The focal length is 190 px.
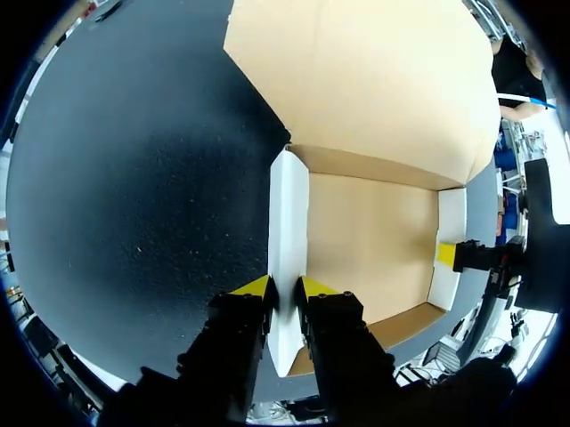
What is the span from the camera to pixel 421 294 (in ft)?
0.52

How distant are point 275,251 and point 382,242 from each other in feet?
0.31

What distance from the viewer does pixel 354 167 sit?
0.381 ft

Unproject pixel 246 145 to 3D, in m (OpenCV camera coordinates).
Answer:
(-0.027, -0.042, 0.118)

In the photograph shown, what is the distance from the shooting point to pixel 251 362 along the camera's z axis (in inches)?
1.86

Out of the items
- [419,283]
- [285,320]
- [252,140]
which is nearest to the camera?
[285,320]

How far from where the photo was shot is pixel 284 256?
0.10 meters

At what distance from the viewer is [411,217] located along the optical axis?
0.493 ft

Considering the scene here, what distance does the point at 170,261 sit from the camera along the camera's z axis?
0.11 m

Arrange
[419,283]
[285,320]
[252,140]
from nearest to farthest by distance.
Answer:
[285,320], [252,140], [419,283]

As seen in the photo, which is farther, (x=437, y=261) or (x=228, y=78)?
(x=437, y=261)

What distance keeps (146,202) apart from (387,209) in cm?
18.5

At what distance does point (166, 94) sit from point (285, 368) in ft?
0.71

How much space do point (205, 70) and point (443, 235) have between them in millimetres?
280

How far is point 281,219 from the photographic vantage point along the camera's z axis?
3.83 inches

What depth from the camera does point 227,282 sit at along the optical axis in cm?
11.5

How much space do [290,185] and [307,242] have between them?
0.05 meters

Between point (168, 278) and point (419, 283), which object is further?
point (419, 283)

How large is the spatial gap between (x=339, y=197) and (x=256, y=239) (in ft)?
0.21

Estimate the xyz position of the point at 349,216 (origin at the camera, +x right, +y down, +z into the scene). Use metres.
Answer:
(0.046, 0.006, 0.133)

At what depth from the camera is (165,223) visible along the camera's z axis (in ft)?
0.34

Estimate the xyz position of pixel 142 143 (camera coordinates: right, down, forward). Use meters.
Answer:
(-0.103, -0.047, 0.100)

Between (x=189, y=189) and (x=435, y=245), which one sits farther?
(x=435, y=245)
